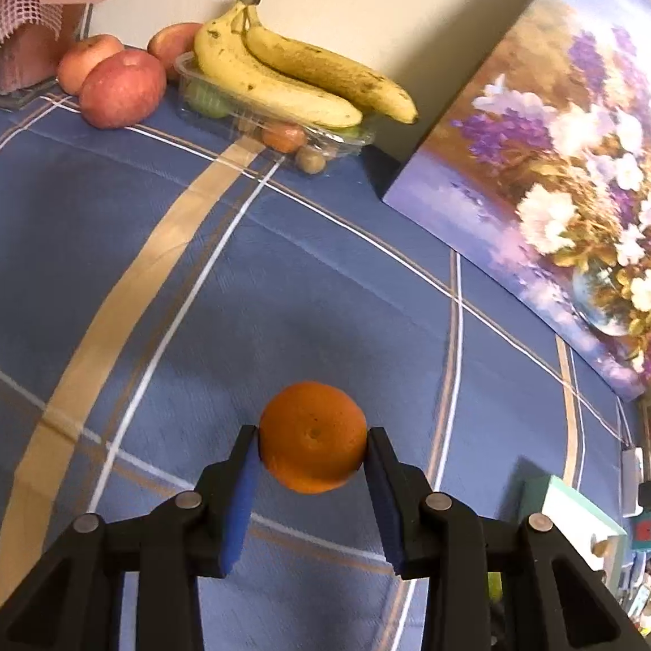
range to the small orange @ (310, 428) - 10.5 centimeters.
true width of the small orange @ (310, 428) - 3.4 centimeters.
